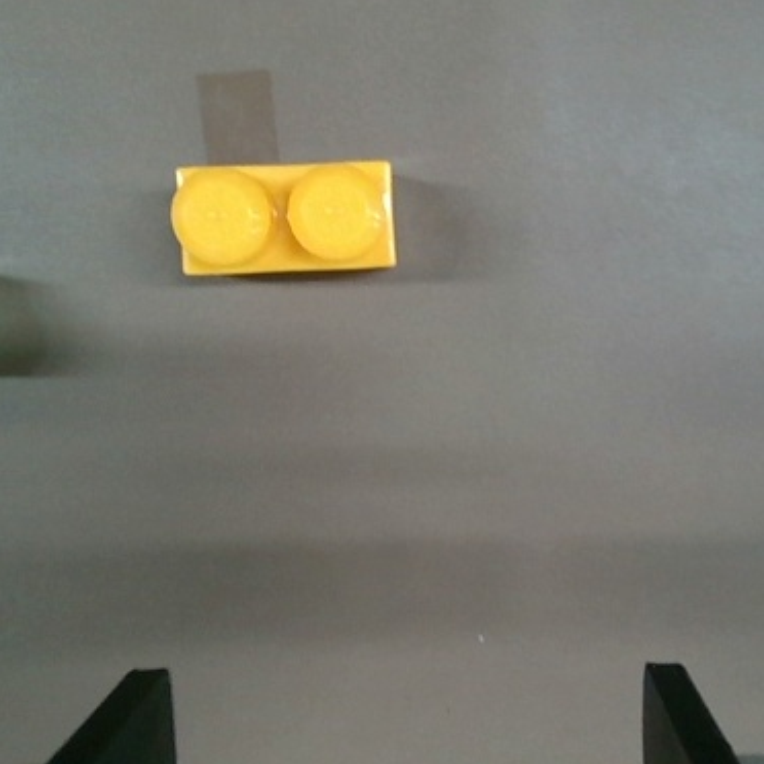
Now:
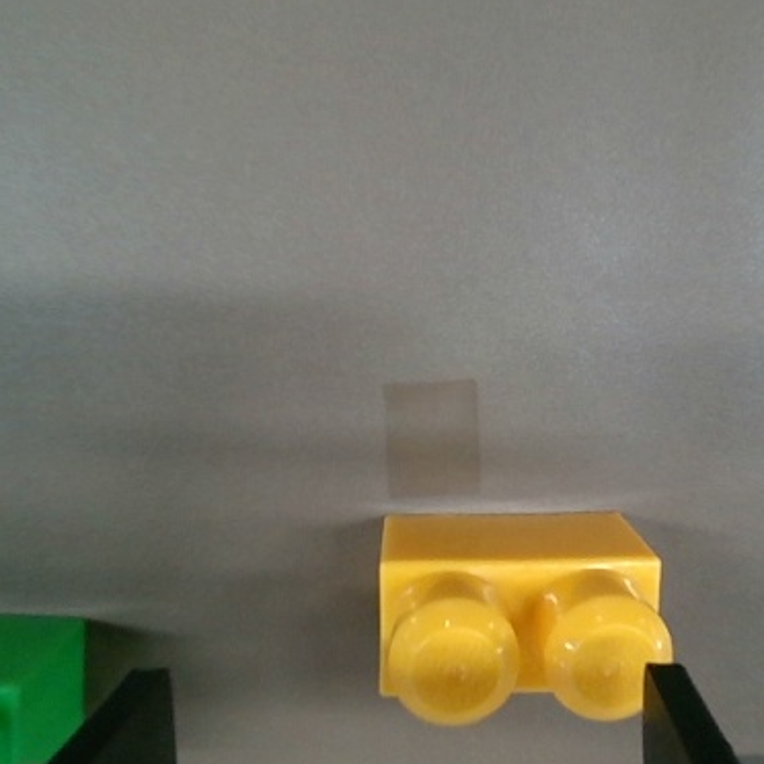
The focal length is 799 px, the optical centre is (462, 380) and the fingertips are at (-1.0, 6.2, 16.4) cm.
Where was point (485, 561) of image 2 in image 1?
[256, 167]
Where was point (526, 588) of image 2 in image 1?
[286, 182]
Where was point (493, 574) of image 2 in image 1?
[260, 173]
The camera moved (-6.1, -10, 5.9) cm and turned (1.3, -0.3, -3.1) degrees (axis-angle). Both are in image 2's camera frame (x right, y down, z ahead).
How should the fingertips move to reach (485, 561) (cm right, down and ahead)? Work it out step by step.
In image 1: (256, 167)
Lens distortion: small
With the camera's turn undone = (256, 167) rotated by (-1.3, 0.3, 3.1) degrees = (273, 176)
Parallax in y = 176 - 561 = -385 px
Pixels from centre = 176 - 380 = -204 px
Depth = (focal length · move down - pixels from centre · move ahead) / parallax = (799 · (-10) - (-204) · 5.9) / (-385) = (-7990 - (-1203.6)) / (-385) = -6786.4 / (-385) = 17.6 cm
Right of the camera = (x - centre x) · depth / focal length = (485 - 462) · 17.6 / 799 = 0.5 cm
Down from the camera = (y - centre y) · depth / focal length = (561 - 380) · 17.6 / 799 = 4.0 cm
From the fingertips = (right, down, depth) - fingertips = (0.5, 4.0, 17.6) - (-1.0, 6.2, 16.4) = (1.5, -2.2, 1.2) cm
Between the fingers? no
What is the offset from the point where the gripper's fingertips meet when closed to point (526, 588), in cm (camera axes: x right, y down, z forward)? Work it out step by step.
In image 1: (286, 182)
Lens distortion: small
With the camera's turn undone = (286, 182) rotated by (-1.3, 0.3, 3.1) degrees = (302, 192)
Parallax in y = 192 - 588 = -396 px
Pixels from centre = 192 - 380 = -188 px
Depth = (focal length · move down - pixels from centre · move ahead) / parallax = (799 · (-10) - (-188) · 5.9) / (-396) = (-7990 - (-1109.2)) / (-396) = -6880.8 / (-396) = 17.4 cm
Right of the camera = (x - centre x) · depth / focal length = (526 - 462) · 17.4 / 799 = 1.4 cm
Down from the camera = (y - centre y) · depth / focal length = (588 - 380) · 17.4 / 799 = 4.5 cm
From the fingertips = (right, down, depth) - fingertips = (1.4, 4.5, 17.4) - (-1.0, 6.2, 16.4) = (2.4, -1.7, 1.0) cm
Between the fingers? maybe
